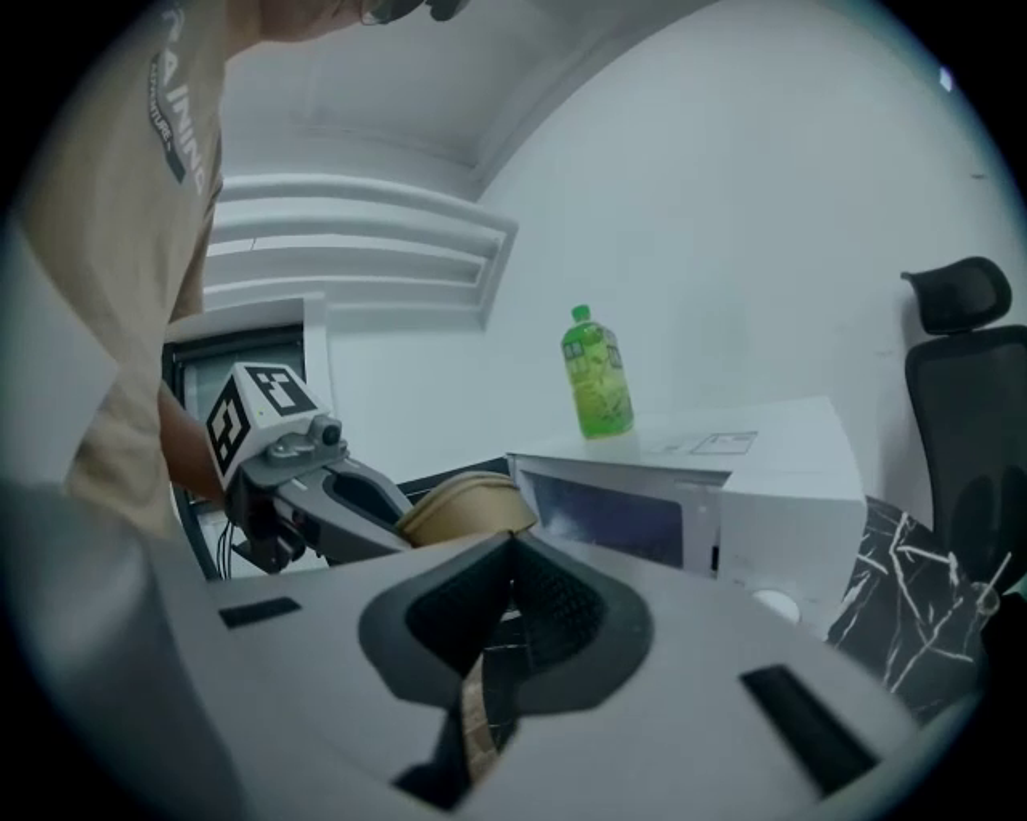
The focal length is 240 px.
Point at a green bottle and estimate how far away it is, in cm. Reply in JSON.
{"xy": [589, 348], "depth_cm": 33.1}
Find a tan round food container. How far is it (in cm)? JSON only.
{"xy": [469, 502], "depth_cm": 15.5}
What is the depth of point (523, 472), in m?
0.399
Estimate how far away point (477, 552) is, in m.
0.090
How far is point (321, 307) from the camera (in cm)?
94.2
